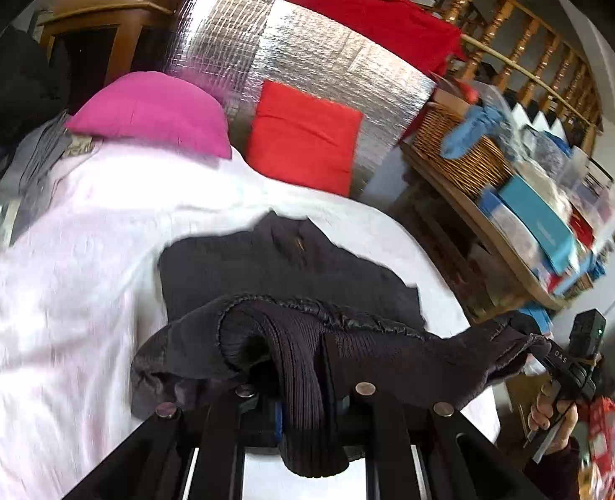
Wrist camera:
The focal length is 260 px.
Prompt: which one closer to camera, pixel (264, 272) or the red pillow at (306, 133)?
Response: That's pixel (264, 272).

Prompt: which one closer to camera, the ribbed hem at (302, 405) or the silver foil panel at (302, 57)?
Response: That's the ribbed hem.

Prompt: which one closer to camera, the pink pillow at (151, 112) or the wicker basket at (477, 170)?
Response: That's the pink pillow.

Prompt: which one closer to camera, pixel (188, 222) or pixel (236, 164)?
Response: That's pixel (188, 222).

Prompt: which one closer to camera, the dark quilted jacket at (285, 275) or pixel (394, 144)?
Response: That's the dark quilted jacket at (285, 275).

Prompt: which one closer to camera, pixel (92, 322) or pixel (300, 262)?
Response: That's pixel (92, 322).

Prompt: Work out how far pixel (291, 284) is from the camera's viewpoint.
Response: Maybe 44 cm.

